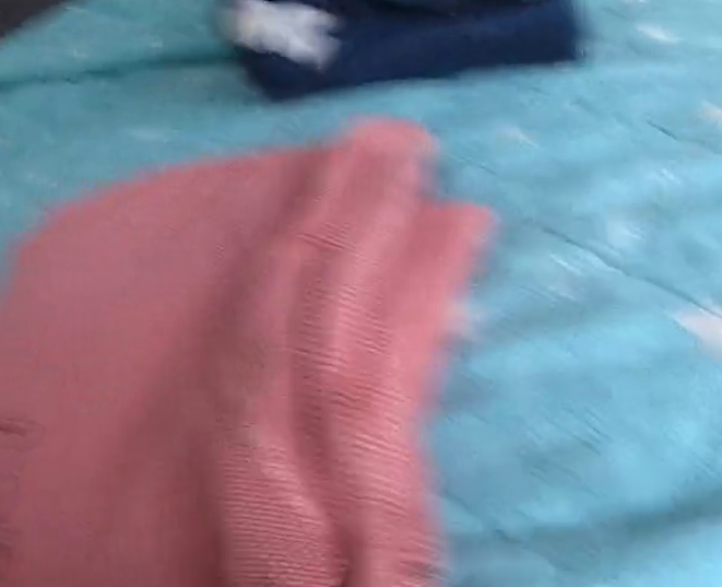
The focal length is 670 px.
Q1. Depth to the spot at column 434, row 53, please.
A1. It's 32.4 cm away.

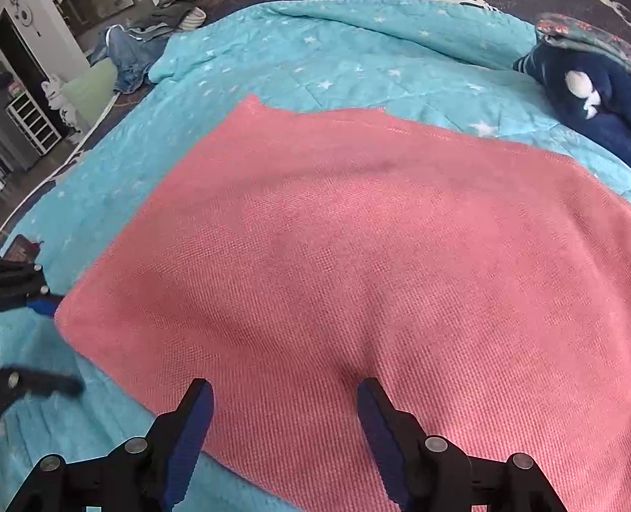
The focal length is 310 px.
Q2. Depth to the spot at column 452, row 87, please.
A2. It's 28.2 cm away.

